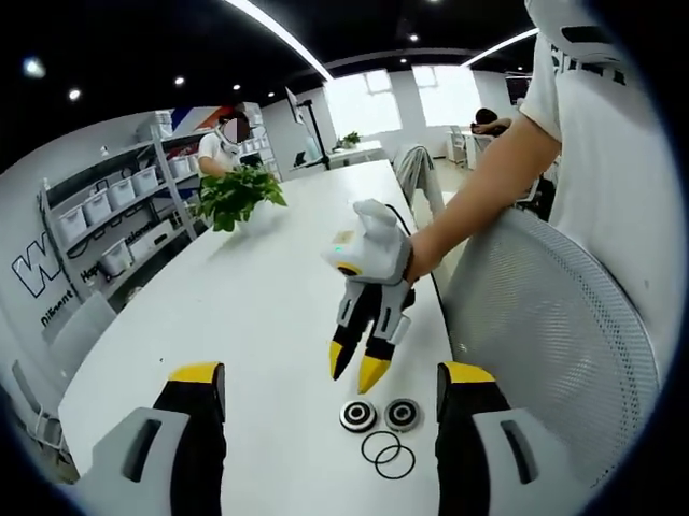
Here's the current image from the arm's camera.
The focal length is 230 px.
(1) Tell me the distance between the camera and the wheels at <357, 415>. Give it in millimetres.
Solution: 221 mm
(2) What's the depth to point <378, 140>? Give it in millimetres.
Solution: 4692 mm
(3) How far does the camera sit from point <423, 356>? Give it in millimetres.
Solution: 287 mm
